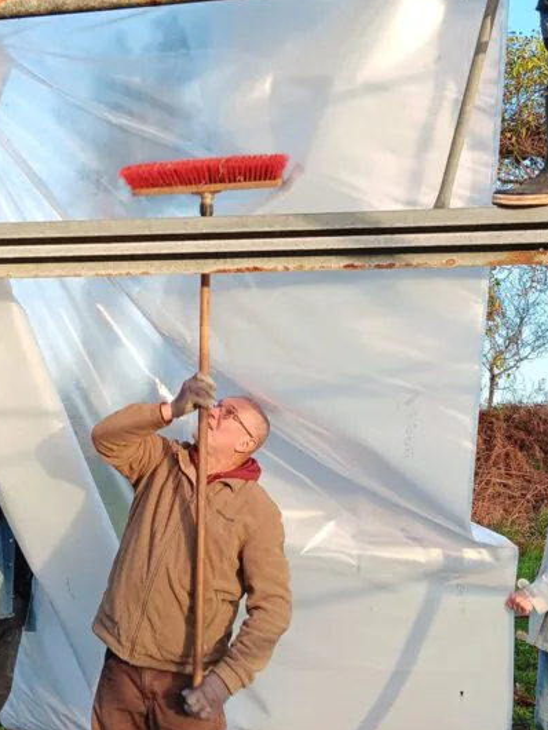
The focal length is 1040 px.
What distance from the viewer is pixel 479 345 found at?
3470 millimetres

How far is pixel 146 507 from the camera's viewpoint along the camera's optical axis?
3061mm

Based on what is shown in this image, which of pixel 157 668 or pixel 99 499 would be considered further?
pixel 99 499

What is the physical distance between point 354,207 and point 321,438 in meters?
0.80

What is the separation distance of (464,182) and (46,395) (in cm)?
157

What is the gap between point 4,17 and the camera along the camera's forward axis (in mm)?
2252

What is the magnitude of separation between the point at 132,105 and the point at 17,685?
2386 mm

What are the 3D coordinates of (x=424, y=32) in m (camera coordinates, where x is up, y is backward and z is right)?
(1.11, -3.42, 0.50)

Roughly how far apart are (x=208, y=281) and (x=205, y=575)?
0.84 meters

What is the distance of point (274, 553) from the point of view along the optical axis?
2.99m

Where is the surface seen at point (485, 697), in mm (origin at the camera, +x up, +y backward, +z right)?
(-1157, -3795, 739)

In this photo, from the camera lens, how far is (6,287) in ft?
11.2

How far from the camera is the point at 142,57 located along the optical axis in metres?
3.73

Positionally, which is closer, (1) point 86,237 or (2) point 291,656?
(1) point 86,237

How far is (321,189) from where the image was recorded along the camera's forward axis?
350cm

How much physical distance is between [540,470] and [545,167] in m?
9.87

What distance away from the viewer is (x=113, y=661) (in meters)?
2.97

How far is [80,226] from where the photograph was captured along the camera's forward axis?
8.55ft

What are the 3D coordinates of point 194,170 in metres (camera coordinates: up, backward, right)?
(0.54, -2.85, -0.22)

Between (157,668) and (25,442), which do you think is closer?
(157,668)

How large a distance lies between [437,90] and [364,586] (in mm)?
1736
